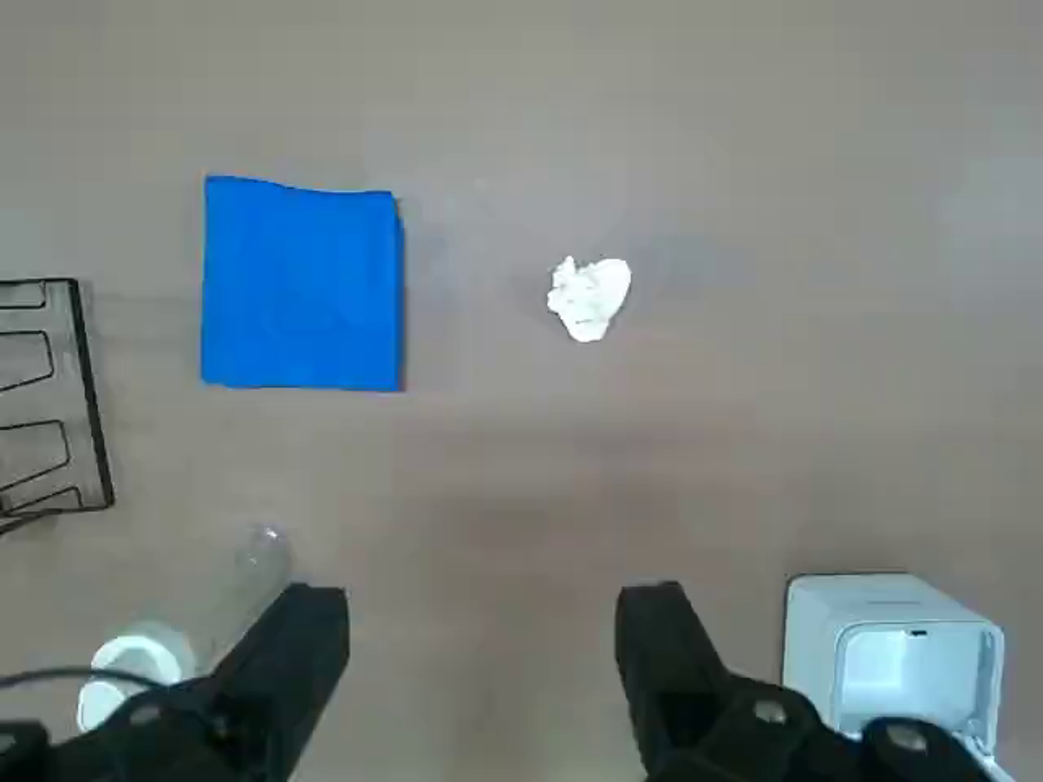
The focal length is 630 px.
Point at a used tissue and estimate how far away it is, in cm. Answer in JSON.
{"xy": [587, 298], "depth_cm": 61.1}
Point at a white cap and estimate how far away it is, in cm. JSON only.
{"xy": [147, 654], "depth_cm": 41.9}
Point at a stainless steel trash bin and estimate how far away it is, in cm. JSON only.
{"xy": [888, 652], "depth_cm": 66.0}
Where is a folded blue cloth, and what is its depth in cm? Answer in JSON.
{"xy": [302, 284], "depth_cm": 58.8}
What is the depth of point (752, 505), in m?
0.646
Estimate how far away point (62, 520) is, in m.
0.637
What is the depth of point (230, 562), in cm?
64.9
